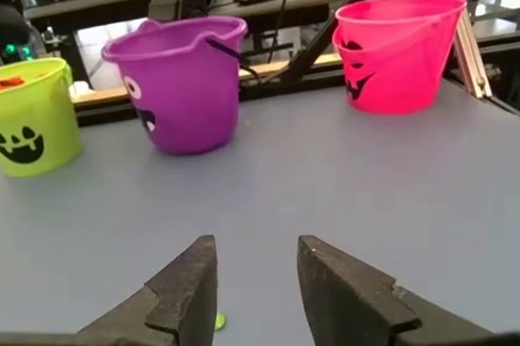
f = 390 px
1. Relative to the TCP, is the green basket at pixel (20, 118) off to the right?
No
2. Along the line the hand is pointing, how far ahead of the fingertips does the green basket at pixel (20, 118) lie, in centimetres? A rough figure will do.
36
